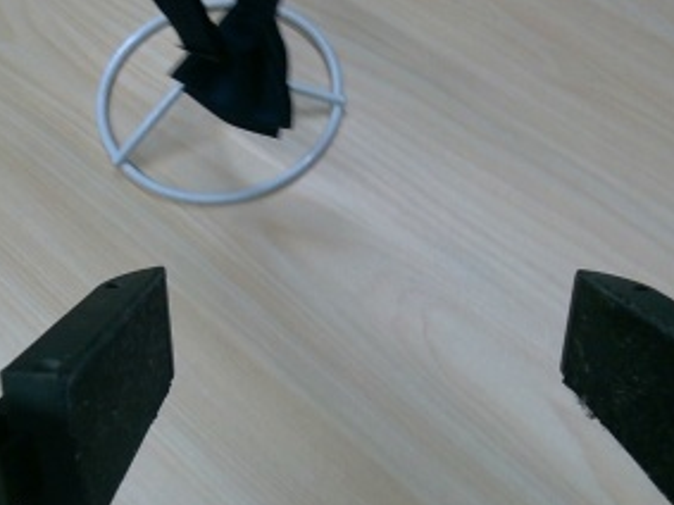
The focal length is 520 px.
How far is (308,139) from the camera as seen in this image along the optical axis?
0.277m

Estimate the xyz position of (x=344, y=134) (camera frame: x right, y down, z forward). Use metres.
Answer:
(0.004, -0.063, 0.279)

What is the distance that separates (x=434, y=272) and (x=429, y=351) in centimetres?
3.8

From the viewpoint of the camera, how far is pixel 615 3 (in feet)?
1.032

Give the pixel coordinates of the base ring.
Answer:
[217,194]

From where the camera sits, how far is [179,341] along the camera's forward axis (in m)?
0.237

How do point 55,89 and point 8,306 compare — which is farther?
point 55,89

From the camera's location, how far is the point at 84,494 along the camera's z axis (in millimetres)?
65

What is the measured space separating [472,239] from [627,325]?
0.583ft

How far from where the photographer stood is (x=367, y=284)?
0.248 metres

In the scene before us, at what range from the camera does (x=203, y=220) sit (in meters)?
0.260

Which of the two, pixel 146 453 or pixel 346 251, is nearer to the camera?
pixel 146 453

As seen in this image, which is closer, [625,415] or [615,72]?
[625,415]

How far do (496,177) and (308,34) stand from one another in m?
0.136

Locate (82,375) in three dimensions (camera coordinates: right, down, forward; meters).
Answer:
(-0.032, 0.016, 0.064)

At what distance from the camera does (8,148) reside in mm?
275

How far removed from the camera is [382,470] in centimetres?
21.7

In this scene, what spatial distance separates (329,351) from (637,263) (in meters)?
0.155
